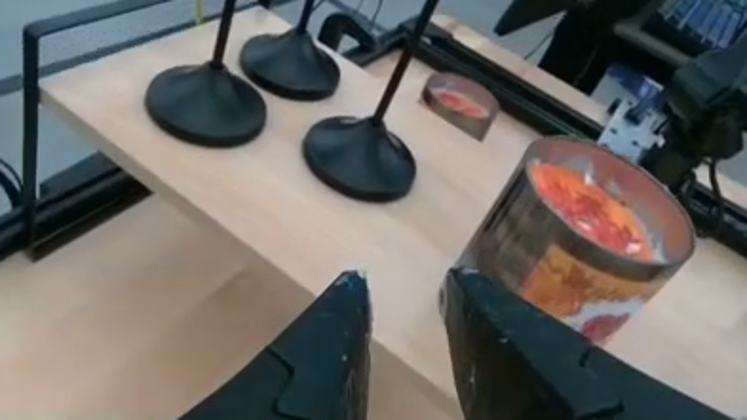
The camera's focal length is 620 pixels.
In a straight line, how far is the matte-black disc-based candle stick holder at column 208, row 107 from the fingertips?
(a) 25 centimetres
(b) 44 centimetres
a
